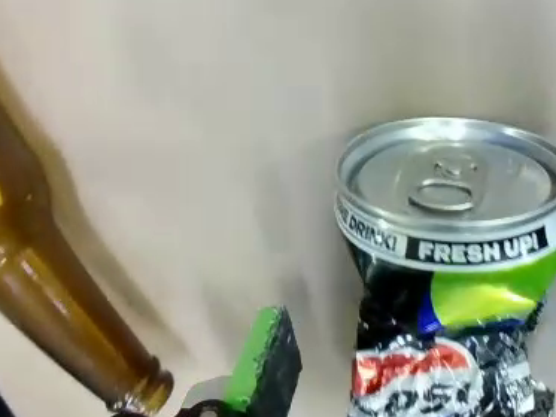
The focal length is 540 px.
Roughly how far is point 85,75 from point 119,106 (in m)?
0.01

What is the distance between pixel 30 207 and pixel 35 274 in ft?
0.07

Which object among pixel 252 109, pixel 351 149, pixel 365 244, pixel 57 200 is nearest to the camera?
pixel 365 244

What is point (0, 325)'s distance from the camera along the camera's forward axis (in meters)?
0.24

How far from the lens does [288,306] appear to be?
0.599ft

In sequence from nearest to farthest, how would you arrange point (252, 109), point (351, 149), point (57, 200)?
point (351, 149) → point (252, 109) → point (57, 200)

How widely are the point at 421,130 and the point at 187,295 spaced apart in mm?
105

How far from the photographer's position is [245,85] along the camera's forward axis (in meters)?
0.15

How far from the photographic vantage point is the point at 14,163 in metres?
0.17

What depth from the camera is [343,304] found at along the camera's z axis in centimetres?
17.6

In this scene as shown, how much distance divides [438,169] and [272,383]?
0.06 metres

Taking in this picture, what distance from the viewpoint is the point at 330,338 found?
0.607 feet

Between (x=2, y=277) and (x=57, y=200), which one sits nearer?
(x=2, y=277)

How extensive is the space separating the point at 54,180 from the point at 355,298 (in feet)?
0.37

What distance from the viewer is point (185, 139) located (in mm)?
162

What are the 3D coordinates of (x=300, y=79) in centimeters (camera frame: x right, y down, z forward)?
(0.6, -3.5, 14.4)

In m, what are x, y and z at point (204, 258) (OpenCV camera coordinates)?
(-0.025, 0.017, 0.182)

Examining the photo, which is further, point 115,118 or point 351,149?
point 115,118

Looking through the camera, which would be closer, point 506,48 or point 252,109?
point 506,48

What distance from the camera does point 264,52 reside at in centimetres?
14.2

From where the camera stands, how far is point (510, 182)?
0.351 ft

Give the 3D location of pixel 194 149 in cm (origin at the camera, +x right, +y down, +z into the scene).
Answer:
(-2.6, -1.8, 16.3)

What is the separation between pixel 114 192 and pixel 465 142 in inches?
4.55
